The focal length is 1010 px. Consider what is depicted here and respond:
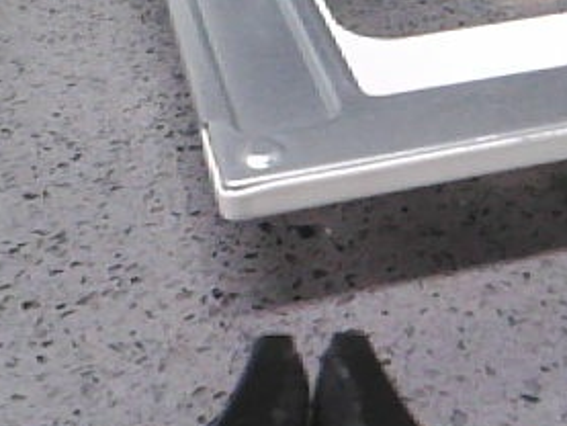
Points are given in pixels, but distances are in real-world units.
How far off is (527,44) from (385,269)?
0.052m

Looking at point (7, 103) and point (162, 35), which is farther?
point (162, 35)

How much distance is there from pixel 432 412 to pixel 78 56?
148 millimetres

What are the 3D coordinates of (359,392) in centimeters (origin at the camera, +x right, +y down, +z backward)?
(0.7, 1.7, -9.8)

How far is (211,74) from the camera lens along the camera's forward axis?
19.0 centimetres

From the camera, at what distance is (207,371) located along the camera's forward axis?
183 millimetres

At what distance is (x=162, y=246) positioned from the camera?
8.21 inches

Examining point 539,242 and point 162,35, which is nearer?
point 539,242

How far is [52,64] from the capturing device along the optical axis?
268 mm

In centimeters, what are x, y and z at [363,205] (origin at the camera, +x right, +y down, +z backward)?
(1.7, -0.2, -21.4)

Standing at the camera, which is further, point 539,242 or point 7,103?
point 7,103

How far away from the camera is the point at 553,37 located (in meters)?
0.196

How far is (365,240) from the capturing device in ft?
0.674

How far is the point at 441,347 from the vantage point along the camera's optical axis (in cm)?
18.2

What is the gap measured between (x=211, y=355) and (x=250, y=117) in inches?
1.71

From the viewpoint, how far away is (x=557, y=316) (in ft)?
0.611

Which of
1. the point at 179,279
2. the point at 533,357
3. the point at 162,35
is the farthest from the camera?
the point at 162,35

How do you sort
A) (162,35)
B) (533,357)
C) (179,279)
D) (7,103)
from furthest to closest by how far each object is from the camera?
(162,35) > (7,103) > (179,279) > (533,357)

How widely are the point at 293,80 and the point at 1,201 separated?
0.252ft

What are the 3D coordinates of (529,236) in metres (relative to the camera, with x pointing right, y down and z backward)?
(0.049, 0.005, -0.203)

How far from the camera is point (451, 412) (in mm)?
172

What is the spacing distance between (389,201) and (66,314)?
0.229 ft
